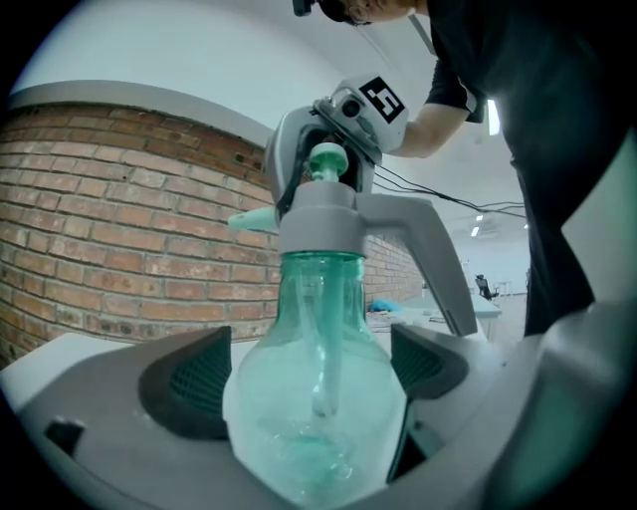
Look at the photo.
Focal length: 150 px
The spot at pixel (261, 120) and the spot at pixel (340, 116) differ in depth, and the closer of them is the spot at pixel (340, 116).
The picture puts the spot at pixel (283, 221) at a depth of 3.9 inches.
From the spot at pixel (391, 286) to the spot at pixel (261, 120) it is 53.6 inches.
